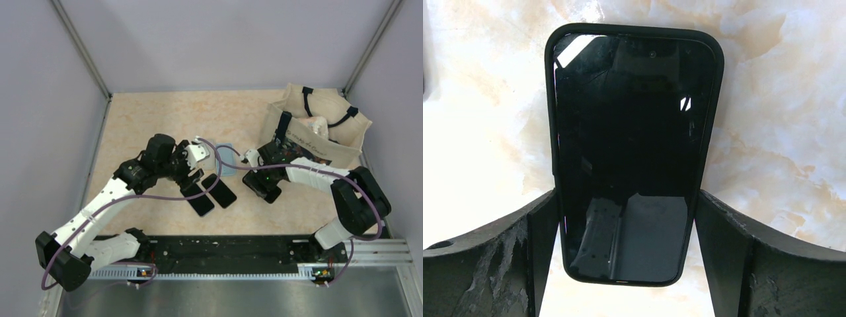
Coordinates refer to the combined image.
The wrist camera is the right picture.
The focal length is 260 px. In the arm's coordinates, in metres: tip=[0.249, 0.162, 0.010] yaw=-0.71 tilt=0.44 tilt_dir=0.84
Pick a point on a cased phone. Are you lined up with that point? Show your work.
Cased phone: at (631, 145)
Where the gripper would land: (628, 195)
Error right in the picture: about 0.002 m
Error up in the picture: about 0.033 m
Picture right, in the arm's axes = (cos(yaw), sin(yaw)) = (cos(-0.71), sin(-0.71)) = (0.758, -0.652)
Picture up, in the arm's axes = (-sin(yaw), cos(yaw)) = (0.652, 0.758)
Move = error right * picture right + error up * picture up = 0.002 * (0.758, -0.652) + 0.033 * (0.652, 0.758) = (0.023, 0.024) m
New position = tip + move = (0.249, 0.162) + (0.023, 0.024) = (0.272, 0.186) m
Length of the move = sqrt(0.023^2 + 0.024^2) = 0.033 m
Lined up (within 0.02 m)? 0.033 >= 0.02, so no
